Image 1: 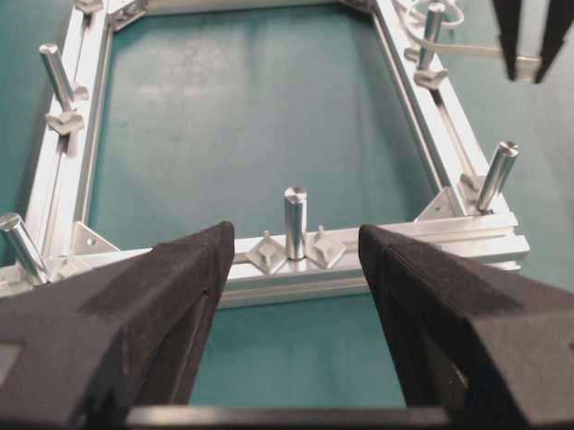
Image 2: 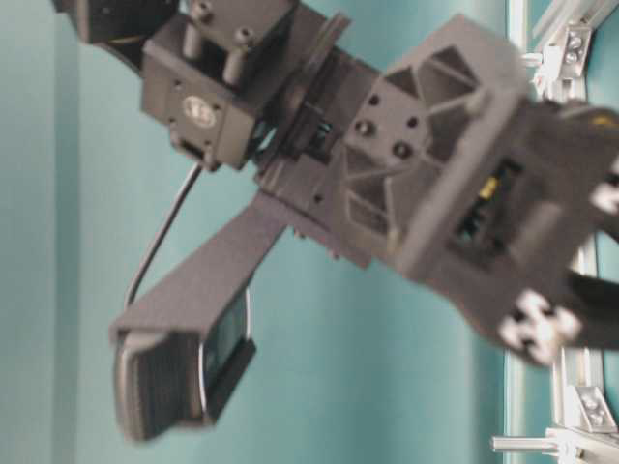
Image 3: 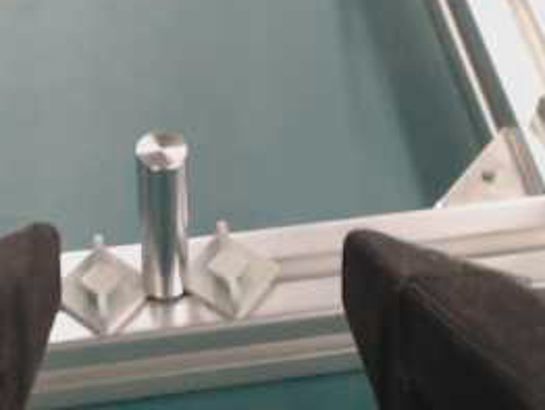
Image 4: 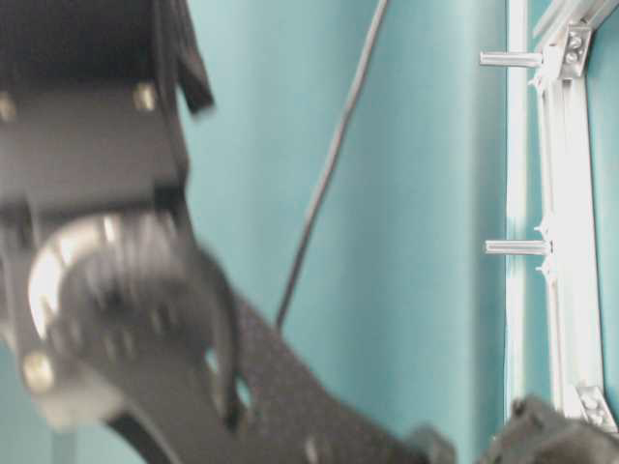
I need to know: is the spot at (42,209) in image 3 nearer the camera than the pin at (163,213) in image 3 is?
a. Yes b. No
b. No
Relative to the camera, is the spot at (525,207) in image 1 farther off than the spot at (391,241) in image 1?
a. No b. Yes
b. Yes
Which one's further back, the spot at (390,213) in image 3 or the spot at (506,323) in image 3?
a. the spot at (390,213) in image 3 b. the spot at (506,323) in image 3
a. the spot at (390,213) in image 3
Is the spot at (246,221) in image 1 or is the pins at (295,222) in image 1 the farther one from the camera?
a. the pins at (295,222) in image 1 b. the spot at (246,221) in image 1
b. the spot at (246,221) in image 1
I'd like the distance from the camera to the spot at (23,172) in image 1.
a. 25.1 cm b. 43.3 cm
b. 43.3 cm
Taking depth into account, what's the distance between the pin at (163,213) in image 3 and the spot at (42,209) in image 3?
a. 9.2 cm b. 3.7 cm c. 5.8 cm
a. 9.2 cm
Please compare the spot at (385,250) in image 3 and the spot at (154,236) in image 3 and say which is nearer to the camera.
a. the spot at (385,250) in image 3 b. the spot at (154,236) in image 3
a. the spot at (385,250) in image 3
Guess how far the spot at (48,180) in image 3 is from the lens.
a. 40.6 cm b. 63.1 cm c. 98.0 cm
a. 40.6 cm
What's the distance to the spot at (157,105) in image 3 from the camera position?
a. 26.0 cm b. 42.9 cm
b. 42.9 cm
